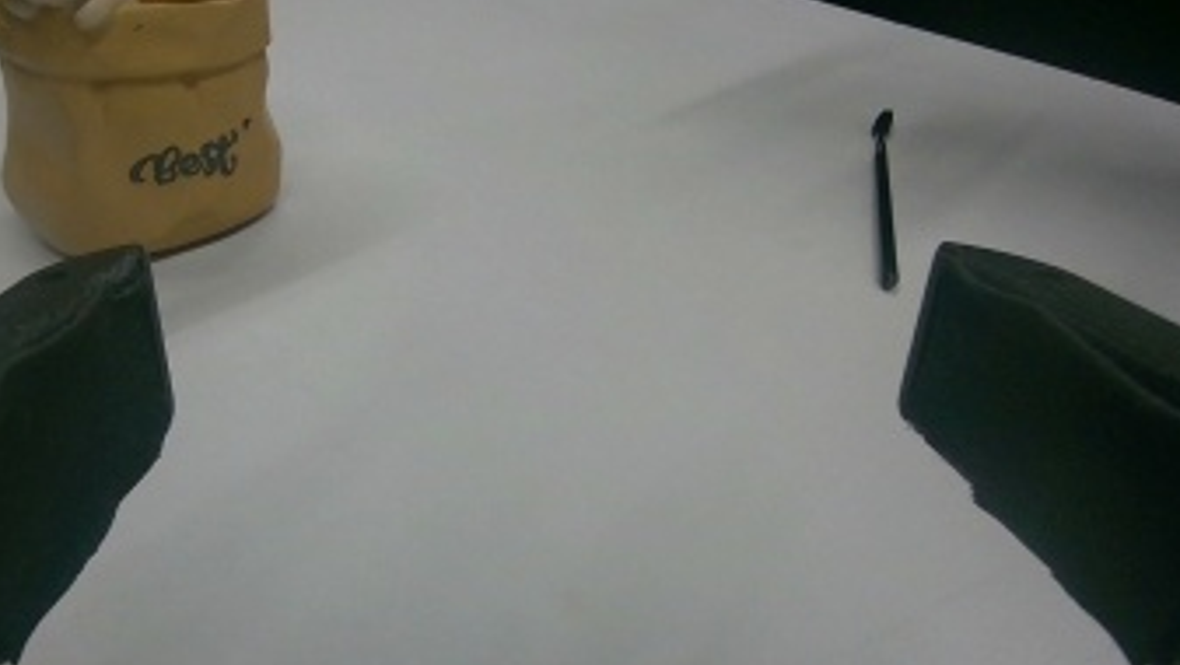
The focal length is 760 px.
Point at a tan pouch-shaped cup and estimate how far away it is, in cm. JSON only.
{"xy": [141, 148], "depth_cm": 21.3}
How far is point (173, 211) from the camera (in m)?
0.229
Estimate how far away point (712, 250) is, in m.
0.279
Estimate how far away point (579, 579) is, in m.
0.163
